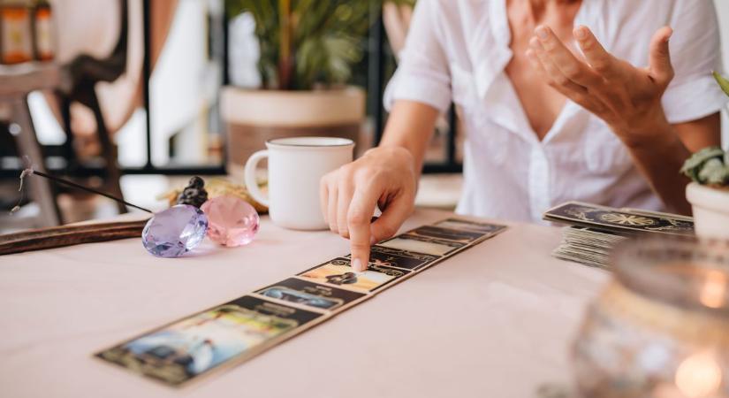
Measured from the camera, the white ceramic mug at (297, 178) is 34.8 inches away.
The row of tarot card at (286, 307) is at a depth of 26.3 inches.
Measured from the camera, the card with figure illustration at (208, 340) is 24.1 inches away.
